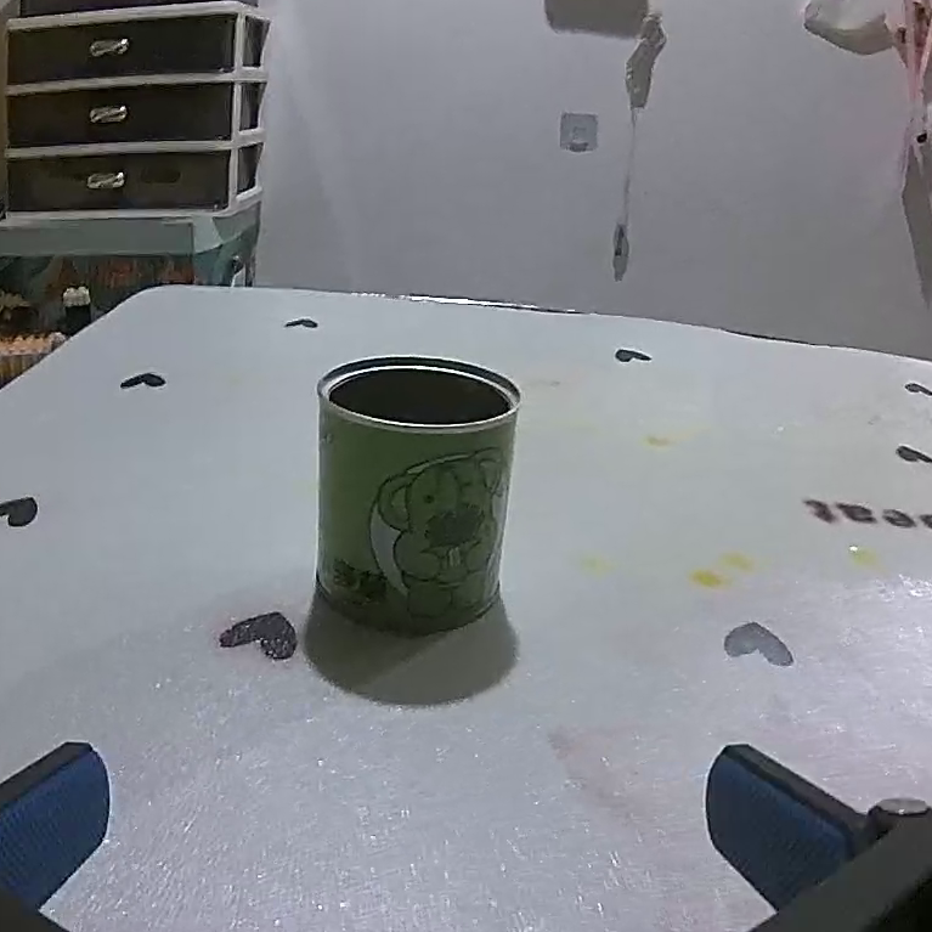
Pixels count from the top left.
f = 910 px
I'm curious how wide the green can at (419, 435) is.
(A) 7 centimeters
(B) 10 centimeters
A
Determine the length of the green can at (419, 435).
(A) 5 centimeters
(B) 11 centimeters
B
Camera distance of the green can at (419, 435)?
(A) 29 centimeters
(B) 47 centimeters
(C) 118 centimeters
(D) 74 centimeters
A
